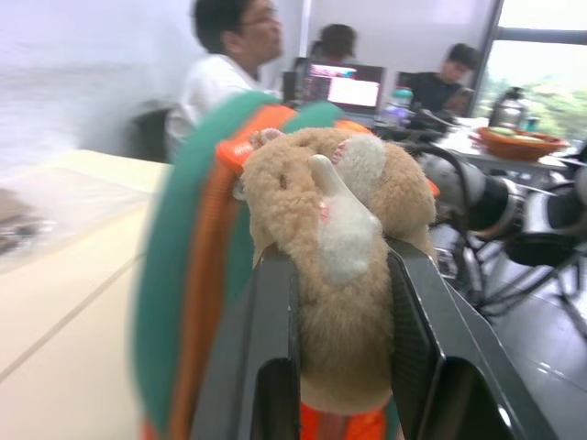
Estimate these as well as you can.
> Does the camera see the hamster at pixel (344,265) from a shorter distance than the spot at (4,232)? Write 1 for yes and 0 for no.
1
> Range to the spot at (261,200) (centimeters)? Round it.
It's 9 cm away.
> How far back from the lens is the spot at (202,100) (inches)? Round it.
The camera is 38 in from the spot at (202,100).
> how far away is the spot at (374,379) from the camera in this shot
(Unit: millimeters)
It's 74 mm away.
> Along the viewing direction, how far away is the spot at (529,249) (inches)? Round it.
14 in or so.
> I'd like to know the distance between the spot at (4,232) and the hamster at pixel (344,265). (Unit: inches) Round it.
roughly 22 in
